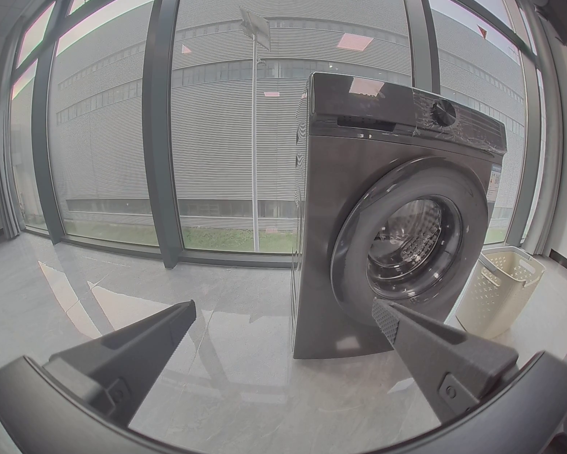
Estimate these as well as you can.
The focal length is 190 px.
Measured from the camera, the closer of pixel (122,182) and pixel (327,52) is pixel (327,52).
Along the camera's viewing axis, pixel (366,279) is 42 cm out.
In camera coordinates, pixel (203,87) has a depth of 79 cm.
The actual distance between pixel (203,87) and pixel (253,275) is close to 108 cm.
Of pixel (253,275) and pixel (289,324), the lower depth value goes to pixel (289,324).
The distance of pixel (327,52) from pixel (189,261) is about 145 cm.
